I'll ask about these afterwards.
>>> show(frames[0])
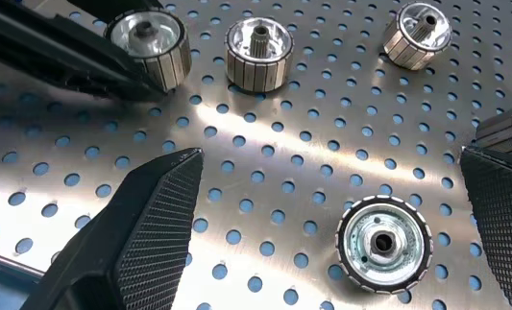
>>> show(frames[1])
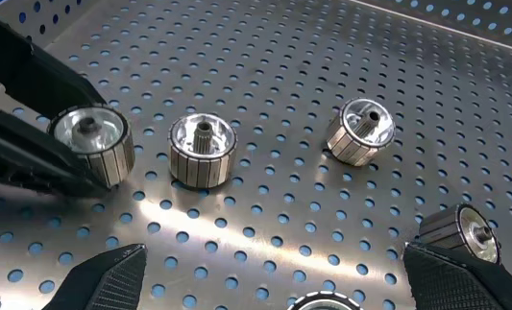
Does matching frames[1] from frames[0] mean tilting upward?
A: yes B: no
A
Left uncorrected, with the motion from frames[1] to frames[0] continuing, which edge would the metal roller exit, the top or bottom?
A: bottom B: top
B
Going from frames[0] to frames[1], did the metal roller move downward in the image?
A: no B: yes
B
